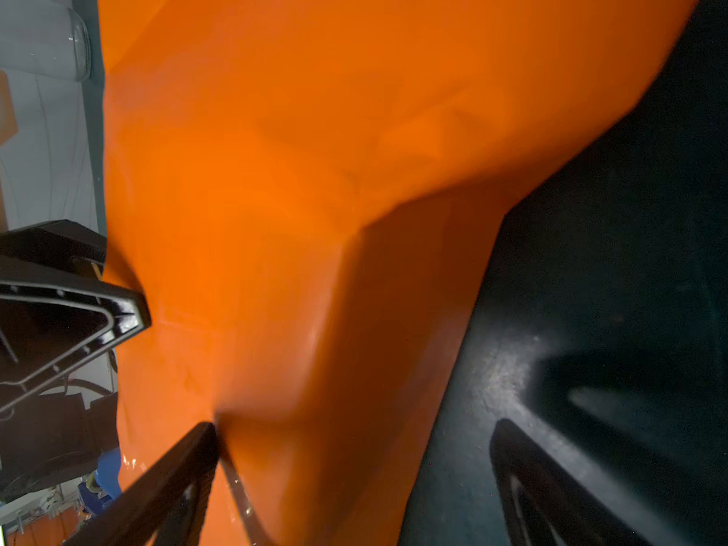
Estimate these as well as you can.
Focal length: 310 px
Q1. Which of point (486, 378) and the paper at pixel (305, 189) is at the front, depth-wise? Answer in JSON.
A1. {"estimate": "paper at pixel (305, 189)"}

Q2. Under 8 centimetres from the camera, point (77, 296)? Answer in JSON.
A2. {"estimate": false}

Q3. How far away does point (29, 106) sit from the point where this was shot in cm? Answer in JSON.
A3. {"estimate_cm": 44.4}

Q4. How far into the scene is point (151, 325), counting from the camera in cm? Answer in JSON.
A4. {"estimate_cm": 12.1}

Q5. What's the z-distance of point (150, 169) from the camera in cm? Answer in JSON.
A5. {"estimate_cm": 9.3}

